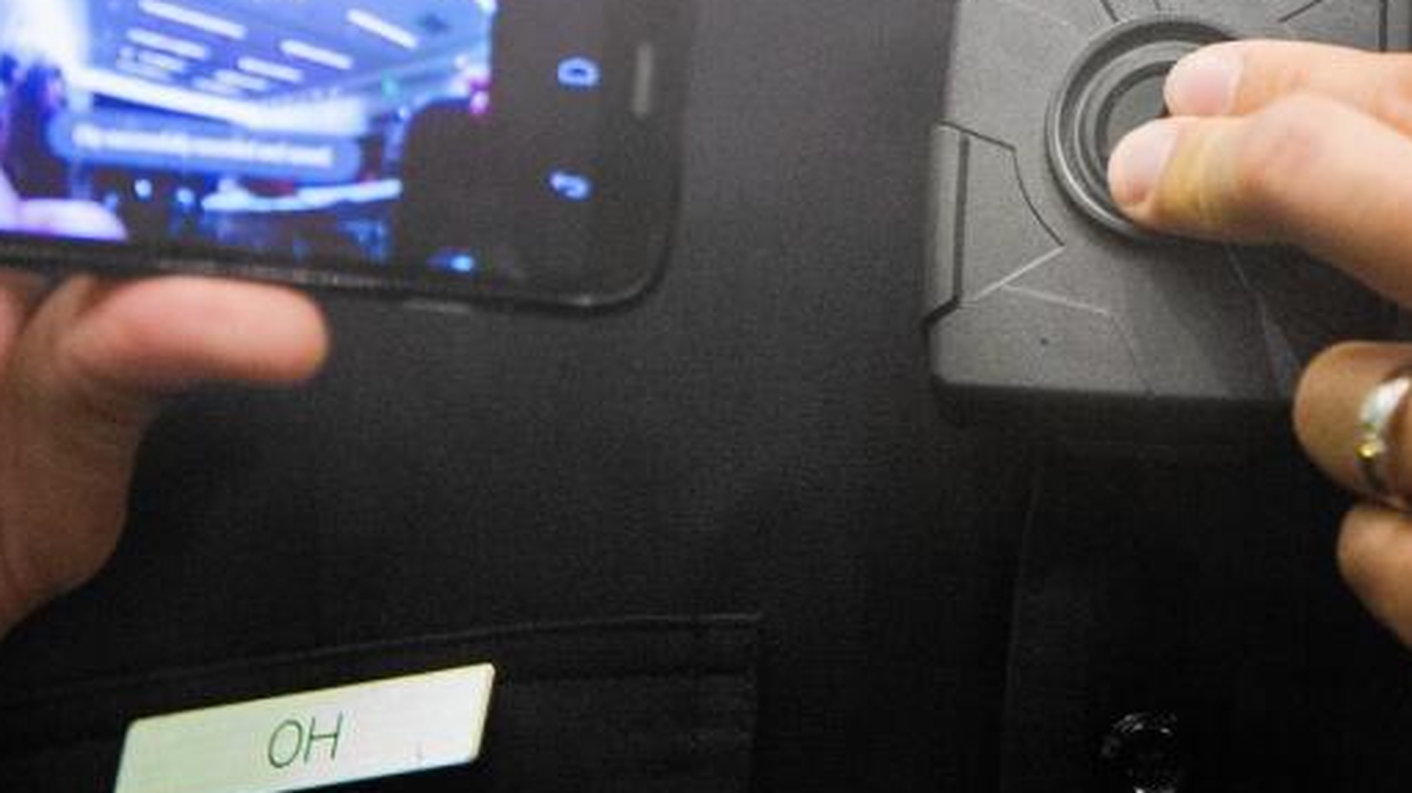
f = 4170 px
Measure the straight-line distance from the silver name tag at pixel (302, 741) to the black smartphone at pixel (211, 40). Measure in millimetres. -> 120 millimetres.
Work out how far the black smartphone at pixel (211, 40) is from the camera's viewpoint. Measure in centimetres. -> 62.9 centimetres.
